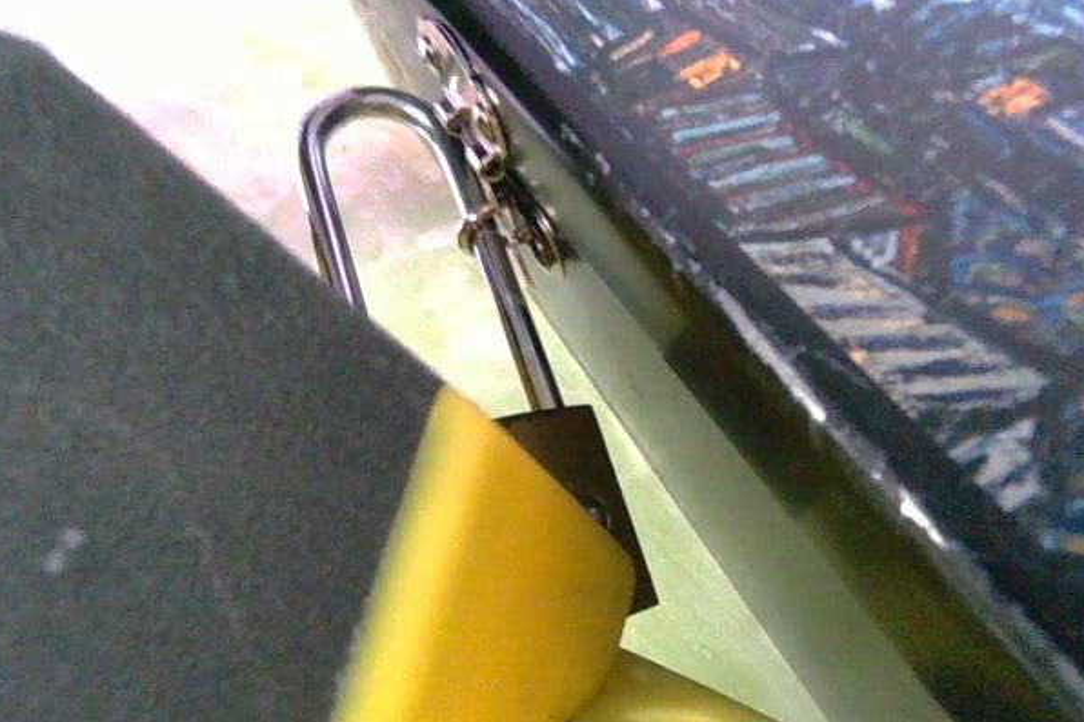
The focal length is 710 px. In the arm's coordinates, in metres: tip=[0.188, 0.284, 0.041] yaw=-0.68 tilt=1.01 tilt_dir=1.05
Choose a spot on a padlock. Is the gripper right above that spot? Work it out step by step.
Padlock: at (581, 462)
Spot straight below the gripper: (553, 682)
Offset right in the image ~ 0.009 m
Offset up in the image ~ 0.021 m
Image right, in the arm's axes = (cos(yaw), sin(yaw)) = (cos(-0.68), sin(-0.68)) = (0.778, -0.629)
Image up, in the arm's axes = (-sin(yaw), cos(yaw)) = (0.629, 0.778)
Move = offset right * image right + offset up * image up = 0.009 * (0.778, -0.629) + 0.021 * (0.629, 0.778) = (0.020, 0.011) m
Goal = tip + move = (0.188, 0.284) + (0.020, 0.011) = (0.208, 0.295) m
Length of the move = sqrt(0.020**2 + 0.011**2) = 0.023 m
Lined up (within 0.02 m)? 0.023 >= 0.02, so no
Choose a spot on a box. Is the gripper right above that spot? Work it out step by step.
Box: at (826, 168)
Spot straight below the gripper: (553, 682)
Offset right in the image ~ 0.039 m
Offset up in the image ~ 0.035 m
Image right, in the arm's axes = (cos(yaw), sin(yaw)) = (cos(-0.68), sin(-0.68)) = (0.778, -0.629)
Image up, in the arm's axes = (-sin(yaw), cos(yaw)) = (0.629, 0.778)
Move = offset right * image right + offset up * image up = 0.039 * (0.778, -0.629) + 0.035 * (0.629, 0.778) = (0.052, 0.003) m
Goal = tip + move = (0.188, 0.284) + (0.052, 0.003) = (0.240, 0.287) m
Length of the move = sqrt(0.052**2 + 0.003**2) = 0.052 m
Lined up (within 0.02 m)? 0.052 >= 0.02, so no
